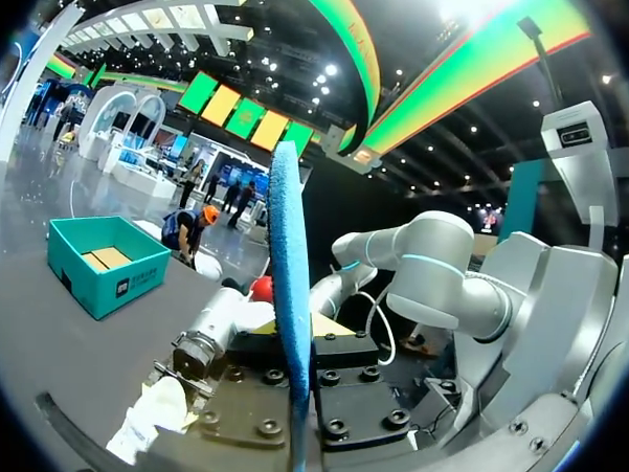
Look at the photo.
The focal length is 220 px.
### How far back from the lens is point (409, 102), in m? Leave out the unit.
4.02

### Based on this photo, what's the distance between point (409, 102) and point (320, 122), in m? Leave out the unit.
3.71

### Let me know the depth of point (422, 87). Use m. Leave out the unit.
3.36

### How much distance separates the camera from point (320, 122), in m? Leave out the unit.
7.03

